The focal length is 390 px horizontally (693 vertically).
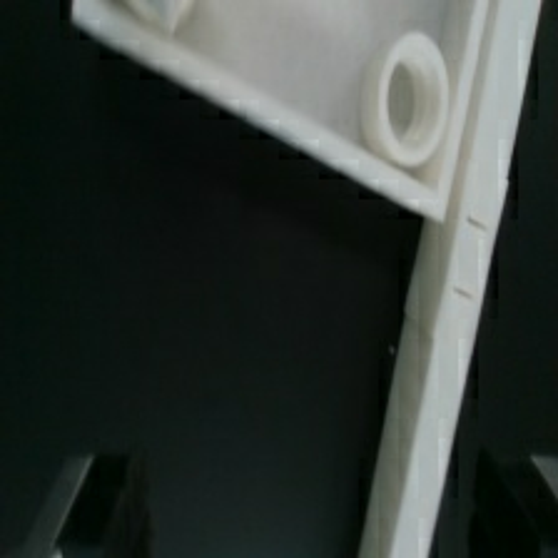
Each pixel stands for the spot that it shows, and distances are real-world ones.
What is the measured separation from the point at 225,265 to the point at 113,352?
0.196ft

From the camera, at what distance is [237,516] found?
214 millimetres

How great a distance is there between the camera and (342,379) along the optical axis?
0.215m

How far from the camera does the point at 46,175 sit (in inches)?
7.14

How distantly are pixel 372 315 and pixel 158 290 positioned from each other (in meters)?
0.112

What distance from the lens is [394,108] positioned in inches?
7.84

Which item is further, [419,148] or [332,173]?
[332,173]

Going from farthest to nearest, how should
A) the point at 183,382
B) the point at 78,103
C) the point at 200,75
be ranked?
the point at 183,382, the point at 78,103, the point at 200,75

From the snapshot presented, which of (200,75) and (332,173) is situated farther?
(332,173)

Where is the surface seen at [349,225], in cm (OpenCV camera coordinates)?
(3.5, -1.4, 20.6)

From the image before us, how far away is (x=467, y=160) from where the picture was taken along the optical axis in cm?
18.5

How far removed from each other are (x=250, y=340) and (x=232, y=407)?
22 millimetres

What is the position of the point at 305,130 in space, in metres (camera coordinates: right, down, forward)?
(0.010, -0.035, 0.171)

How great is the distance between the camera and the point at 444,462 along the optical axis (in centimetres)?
19.8

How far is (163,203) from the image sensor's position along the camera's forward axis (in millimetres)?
190

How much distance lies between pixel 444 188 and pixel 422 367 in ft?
0.166

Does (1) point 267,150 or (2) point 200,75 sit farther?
(1) point 267,150

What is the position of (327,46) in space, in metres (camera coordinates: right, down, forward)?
(0.022, -0.063, 0.193)

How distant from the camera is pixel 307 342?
0.687ft

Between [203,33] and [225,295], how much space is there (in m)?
0.071

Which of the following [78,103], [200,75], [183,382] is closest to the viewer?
[200,75]

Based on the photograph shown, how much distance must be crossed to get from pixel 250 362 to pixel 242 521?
0.051 meters

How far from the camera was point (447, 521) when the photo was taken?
23.5cm
